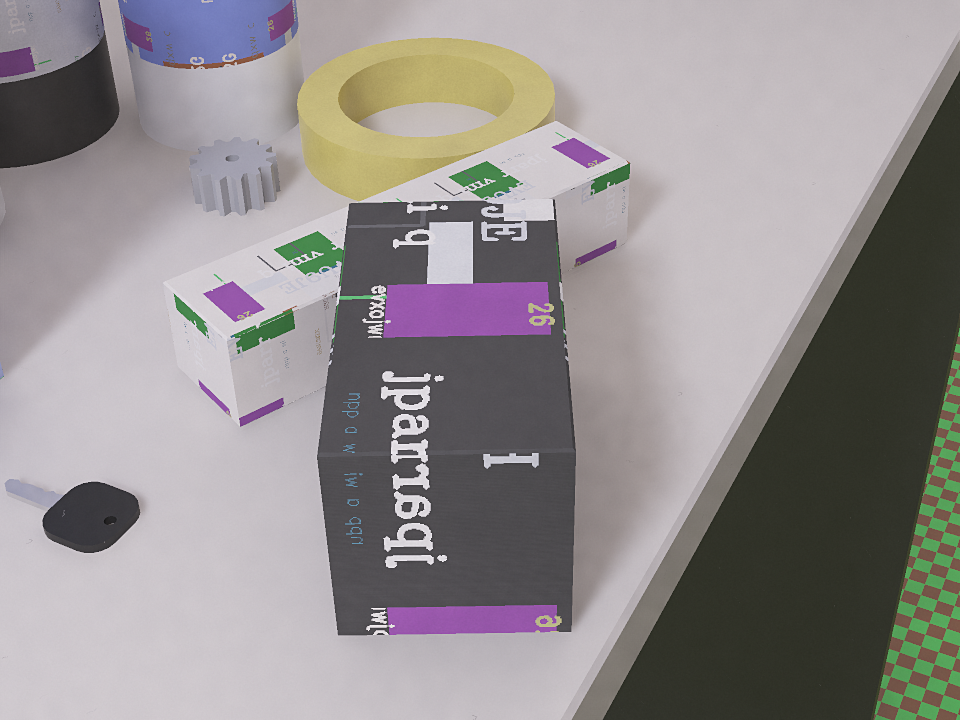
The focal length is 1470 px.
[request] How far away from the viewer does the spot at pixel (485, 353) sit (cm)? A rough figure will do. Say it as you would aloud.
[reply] Forty-one centimetres
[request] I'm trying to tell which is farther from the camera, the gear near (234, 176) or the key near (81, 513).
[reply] The gear
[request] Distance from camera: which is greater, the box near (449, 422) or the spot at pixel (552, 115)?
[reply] The spot at pixel (552, 115)
